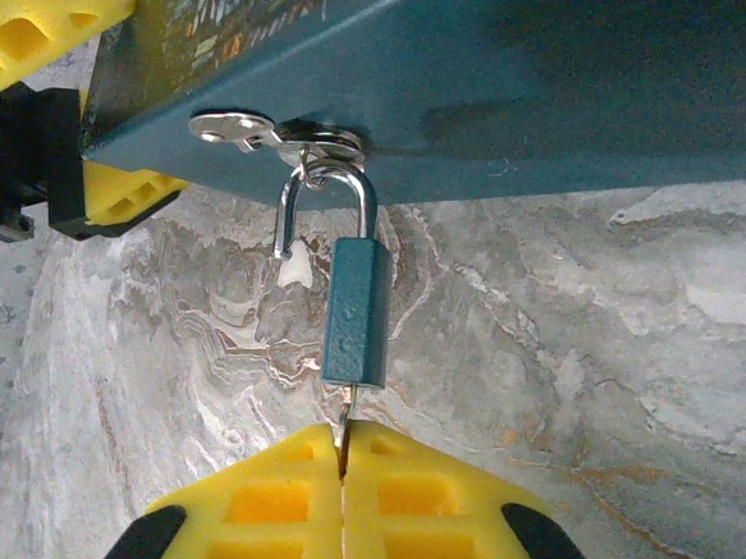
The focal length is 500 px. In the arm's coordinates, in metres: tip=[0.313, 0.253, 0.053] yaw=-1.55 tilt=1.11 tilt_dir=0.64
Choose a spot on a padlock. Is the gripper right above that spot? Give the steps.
Padlock: pixel (355, 348)
Spot straight below the gripper: (465, 451)
Error right in the picture ≈ 0.017 m, ignoring height (the point only appears left of the landing spot because of the viewpoint)
Error up in the picture ≈ 0.015 m
Picture right, in the arm's axes = (cos(yaw), sin(yaw)) = (cos(-1.55), sin(-1.55)) = (0.021, -1.000)
Picture up, in the arm's axes = (-sin(yaw), cos(yaw)) = (1.000, 0.021)
Move = error right × picture right + error up × picture up = 0.017 × (0.021, -1.000) + 0.015 × (1.000, 0.021) = (0.015, -0.017) m
New position = tip + move = (0.313, 0.253) + (0.015, -0.017) = (0.328, 0.236) m
Length of the move = √(0.015² + (-0.017)²) = 0.023 m
Lined up (within 0.02 m)? 0.023 ≥ 0.02, so no
